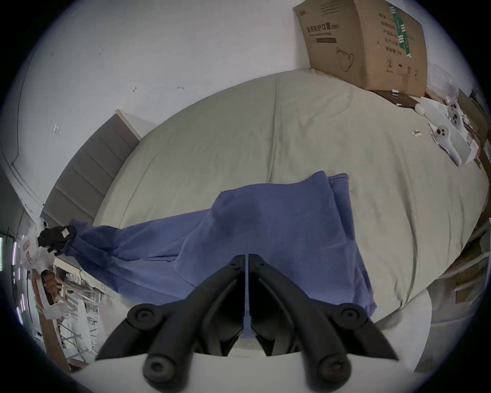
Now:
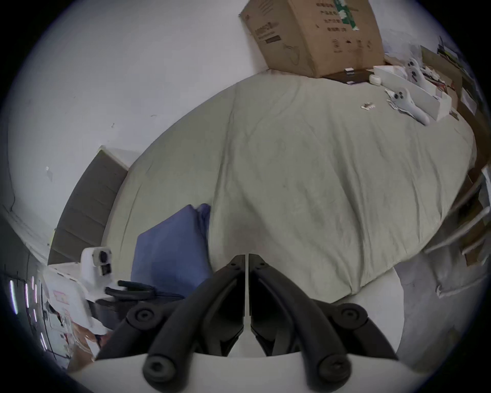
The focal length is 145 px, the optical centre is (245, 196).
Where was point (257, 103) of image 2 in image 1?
[307, 97]
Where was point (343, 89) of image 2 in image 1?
[393, 109]
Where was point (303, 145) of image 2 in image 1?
[367, 154]
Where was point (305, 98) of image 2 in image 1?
[359, 106]
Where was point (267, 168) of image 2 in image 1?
[333, 167]
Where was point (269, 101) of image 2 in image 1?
[321, 99]
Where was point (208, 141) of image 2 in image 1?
[251, 122]
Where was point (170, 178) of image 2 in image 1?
[199, 153]
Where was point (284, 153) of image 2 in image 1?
[349, 156]
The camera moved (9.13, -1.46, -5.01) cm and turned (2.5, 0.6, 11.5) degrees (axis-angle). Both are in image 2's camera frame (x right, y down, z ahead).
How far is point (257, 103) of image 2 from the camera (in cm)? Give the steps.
Same point in image 1: (307, 97)
Lens distortion: too large to triangulate
Depth by eye ≈ 45.0 cm
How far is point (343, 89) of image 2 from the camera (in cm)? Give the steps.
Same point in image 1: (393, 109)
Lens distortion: too large to triangulate
Depth by eye ≈ 30.4 cm
